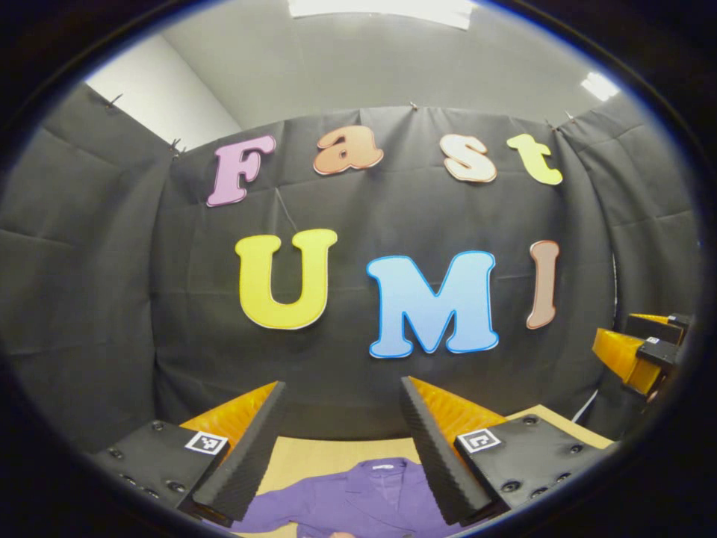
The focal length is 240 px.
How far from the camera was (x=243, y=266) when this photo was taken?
78.7 cm

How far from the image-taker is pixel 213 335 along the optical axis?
29.34 inches

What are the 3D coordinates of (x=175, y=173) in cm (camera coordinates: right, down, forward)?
(-99.8, -61.2, 92.8)

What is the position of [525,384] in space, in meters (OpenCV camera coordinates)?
(0.564, 0.425, 0.558)

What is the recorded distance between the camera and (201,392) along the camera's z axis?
0.71 metres

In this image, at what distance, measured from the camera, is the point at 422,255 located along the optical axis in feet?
2.19

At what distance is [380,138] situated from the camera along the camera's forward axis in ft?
2.63

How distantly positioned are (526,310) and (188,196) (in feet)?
4.76

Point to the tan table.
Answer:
[308, 457]

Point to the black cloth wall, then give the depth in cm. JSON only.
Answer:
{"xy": [390, 300], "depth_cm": 65.8}

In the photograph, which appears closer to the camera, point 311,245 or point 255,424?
point 255,424

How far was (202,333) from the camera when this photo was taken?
0.75 m

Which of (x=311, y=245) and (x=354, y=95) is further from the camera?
(x=354, y=95)

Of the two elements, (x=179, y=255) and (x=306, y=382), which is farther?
(x=179, y=255)

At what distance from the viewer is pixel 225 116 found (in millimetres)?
2024

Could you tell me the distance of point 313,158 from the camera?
2.789ft

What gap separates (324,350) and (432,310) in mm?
342

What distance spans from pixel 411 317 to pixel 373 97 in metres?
2.67

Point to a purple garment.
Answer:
(360, 501)

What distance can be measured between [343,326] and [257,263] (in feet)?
1.28
